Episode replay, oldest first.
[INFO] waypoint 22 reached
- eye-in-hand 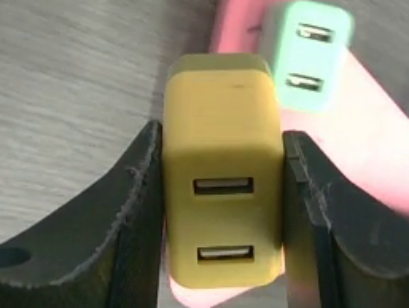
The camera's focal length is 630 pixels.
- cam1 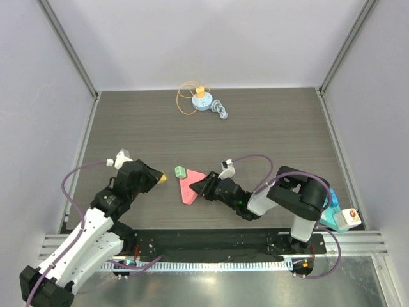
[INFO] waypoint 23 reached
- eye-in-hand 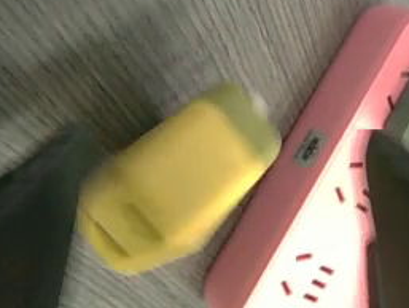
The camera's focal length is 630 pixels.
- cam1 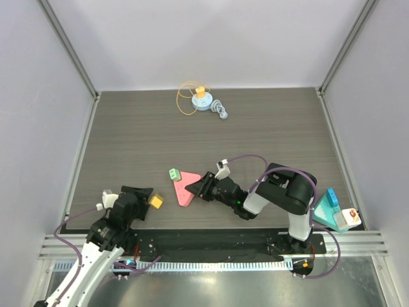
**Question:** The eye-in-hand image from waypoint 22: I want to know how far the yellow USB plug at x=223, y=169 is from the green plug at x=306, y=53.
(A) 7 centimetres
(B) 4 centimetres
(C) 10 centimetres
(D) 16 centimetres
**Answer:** C

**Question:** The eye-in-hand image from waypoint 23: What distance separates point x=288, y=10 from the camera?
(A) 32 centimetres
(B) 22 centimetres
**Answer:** B

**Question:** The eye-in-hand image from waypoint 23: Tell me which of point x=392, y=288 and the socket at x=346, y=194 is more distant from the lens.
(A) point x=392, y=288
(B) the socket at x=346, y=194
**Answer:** B

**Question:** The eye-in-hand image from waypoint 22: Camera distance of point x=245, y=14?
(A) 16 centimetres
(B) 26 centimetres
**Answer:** B

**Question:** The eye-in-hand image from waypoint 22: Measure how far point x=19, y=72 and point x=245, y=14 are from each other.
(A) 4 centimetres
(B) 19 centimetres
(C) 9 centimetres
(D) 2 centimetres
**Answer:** C

